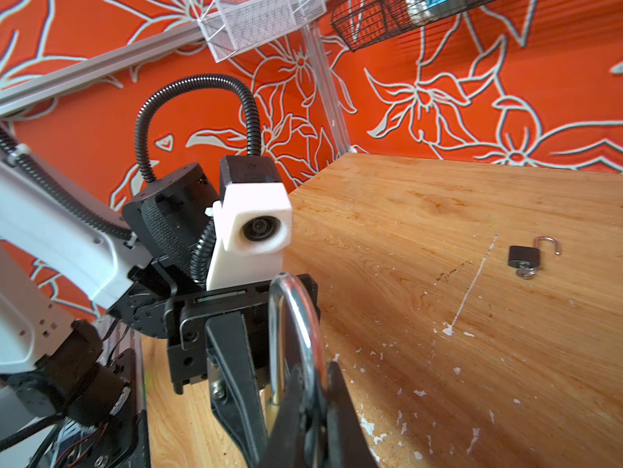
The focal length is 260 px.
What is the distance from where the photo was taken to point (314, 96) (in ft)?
2.658

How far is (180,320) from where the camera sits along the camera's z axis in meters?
0.156

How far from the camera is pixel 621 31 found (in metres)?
0.331

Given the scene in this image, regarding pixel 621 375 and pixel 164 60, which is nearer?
pixel 621 375

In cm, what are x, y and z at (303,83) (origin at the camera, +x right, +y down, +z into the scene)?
(-2.5, -42.5, 77.6)

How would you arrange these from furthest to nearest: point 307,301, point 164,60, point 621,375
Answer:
point 164,60
point 621,375
point 307,301

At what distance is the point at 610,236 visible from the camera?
1.041 ft

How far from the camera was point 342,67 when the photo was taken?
73.5cm

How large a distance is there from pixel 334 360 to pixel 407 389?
3.59 inches

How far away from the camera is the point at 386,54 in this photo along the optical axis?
0.608 metres

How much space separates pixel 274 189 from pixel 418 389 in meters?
0.256

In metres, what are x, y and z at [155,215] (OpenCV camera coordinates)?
(-0.106, -0.012, 0.179)

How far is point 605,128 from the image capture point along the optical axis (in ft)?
1.280

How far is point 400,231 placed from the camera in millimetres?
468

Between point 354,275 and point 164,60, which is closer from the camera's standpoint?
point 354,275

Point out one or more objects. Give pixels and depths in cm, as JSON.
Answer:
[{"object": "key", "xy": [525, 273], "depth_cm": 31.4}]

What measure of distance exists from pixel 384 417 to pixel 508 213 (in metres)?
0.341

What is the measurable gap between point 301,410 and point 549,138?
1.975 feet
